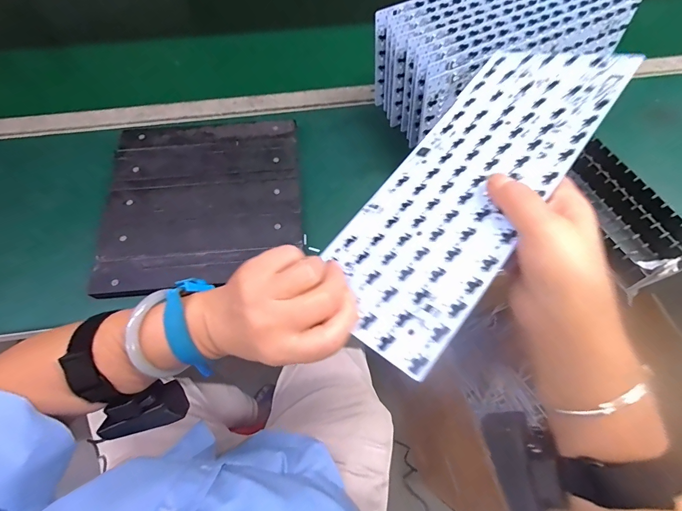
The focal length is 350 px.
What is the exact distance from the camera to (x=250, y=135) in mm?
503

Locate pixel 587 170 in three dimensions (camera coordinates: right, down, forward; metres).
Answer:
(0.334, -0.115, 0.476)

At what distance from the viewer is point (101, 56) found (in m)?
0.626

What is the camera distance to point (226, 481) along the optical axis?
0.996ft

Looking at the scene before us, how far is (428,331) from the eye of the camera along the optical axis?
0.709 feet

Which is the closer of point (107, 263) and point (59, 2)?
point (107, 263)

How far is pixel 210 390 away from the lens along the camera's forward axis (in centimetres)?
70.0

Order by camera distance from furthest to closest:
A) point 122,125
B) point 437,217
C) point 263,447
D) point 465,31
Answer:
point 122,125, point 263,447, point 465,31, point 437,217

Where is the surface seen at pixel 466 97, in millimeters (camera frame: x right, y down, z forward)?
(118, -148, 331)

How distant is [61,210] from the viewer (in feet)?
1.544

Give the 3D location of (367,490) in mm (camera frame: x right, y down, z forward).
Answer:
(37, 326, 488)

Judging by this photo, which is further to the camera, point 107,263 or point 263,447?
point 263,447

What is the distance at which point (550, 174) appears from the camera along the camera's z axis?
0.249m

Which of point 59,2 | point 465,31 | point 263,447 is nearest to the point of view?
point 465,31

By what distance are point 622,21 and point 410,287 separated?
48.5 cm

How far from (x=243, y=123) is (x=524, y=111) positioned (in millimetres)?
377

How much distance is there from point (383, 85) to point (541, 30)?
7.69 inches

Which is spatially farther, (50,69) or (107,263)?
(50,69)

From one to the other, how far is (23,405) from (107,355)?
65 mm

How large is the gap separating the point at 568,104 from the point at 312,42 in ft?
1.798

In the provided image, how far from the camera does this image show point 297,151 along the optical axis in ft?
1.628

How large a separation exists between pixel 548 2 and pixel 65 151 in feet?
2.246

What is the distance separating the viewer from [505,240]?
233 millimetres
